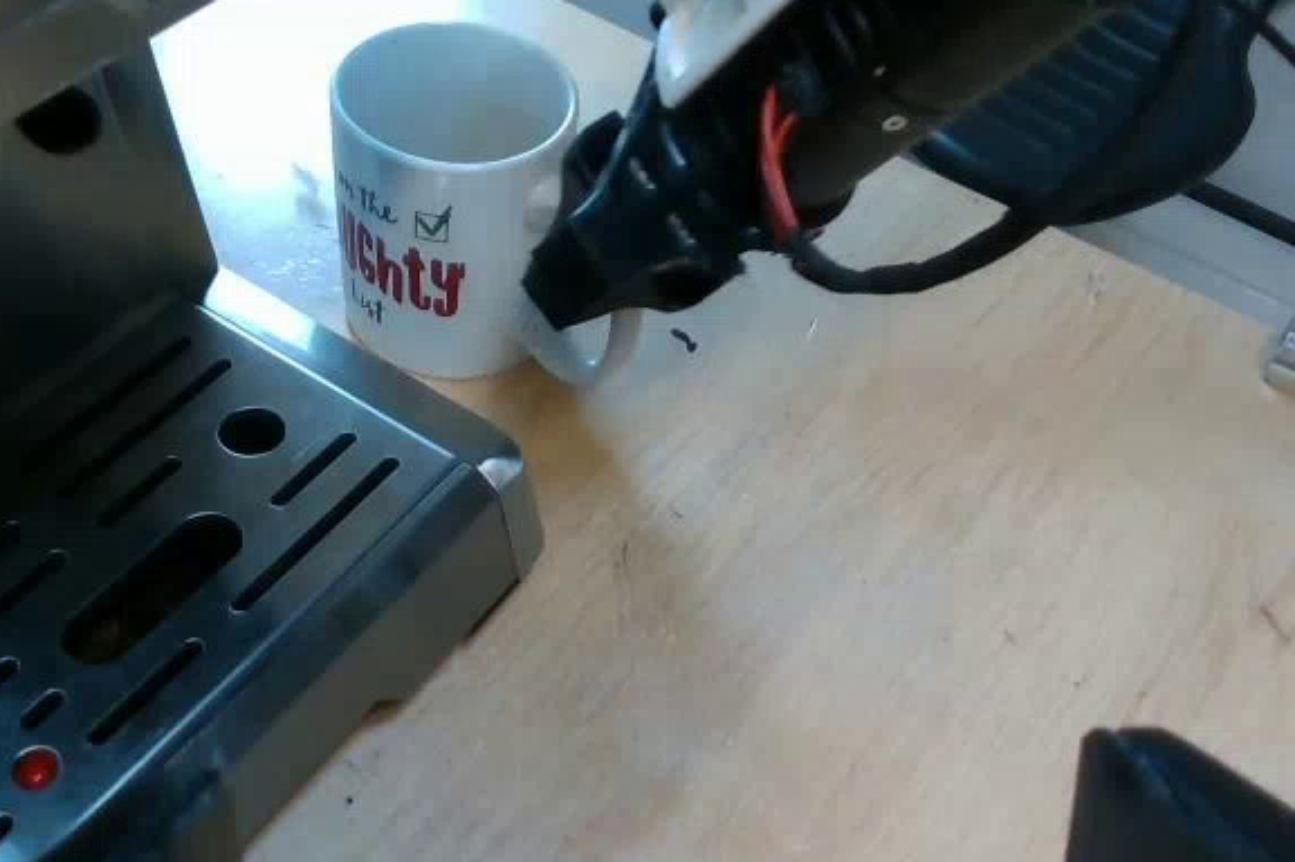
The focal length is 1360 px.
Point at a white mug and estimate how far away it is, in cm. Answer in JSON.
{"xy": [438, 187], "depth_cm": 42.3}
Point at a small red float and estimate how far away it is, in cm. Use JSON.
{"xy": [34, 766], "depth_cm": 32.2}
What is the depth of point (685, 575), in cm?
45.1
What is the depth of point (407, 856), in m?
0.378
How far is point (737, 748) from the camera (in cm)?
41.2
